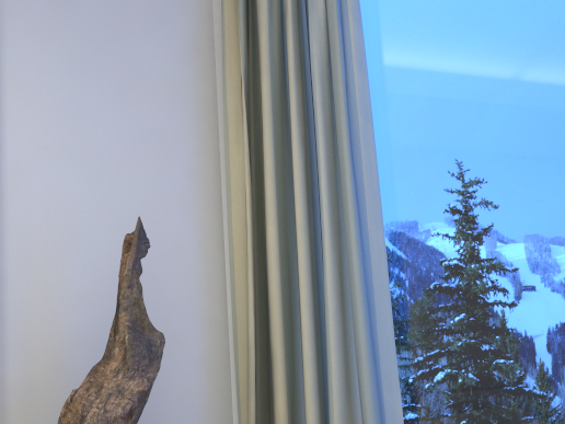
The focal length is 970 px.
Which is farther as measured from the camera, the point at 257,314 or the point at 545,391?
the point at 257,314

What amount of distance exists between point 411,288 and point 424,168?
292 millimetres

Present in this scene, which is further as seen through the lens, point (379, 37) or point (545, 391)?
point (379, 37)

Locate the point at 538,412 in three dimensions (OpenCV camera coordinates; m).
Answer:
(0.58, 0.45, 2.17)

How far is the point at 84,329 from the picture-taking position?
2.23 metres

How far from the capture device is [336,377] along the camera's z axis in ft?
7.13

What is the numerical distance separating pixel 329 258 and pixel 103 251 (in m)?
0.52

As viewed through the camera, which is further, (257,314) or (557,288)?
(257,314)

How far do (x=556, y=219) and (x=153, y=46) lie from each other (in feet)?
3.48

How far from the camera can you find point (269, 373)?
7.47 ft

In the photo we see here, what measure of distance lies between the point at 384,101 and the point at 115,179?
0.68 metres

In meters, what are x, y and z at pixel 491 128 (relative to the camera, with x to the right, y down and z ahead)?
(0.50, -0.20, 2.29)

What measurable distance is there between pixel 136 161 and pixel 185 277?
302 millimetres

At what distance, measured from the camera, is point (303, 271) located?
222 cm

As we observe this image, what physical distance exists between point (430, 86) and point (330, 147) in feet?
1.01

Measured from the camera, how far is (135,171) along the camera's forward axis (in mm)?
2341

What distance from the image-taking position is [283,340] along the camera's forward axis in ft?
7.32

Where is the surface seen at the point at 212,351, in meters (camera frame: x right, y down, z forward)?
(-0.17, 0.33, 2.34)

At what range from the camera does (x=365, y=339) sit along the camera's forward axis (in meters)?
2.16

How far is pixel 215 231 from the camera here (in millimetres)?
2396

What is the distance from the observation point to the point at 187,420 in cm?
229
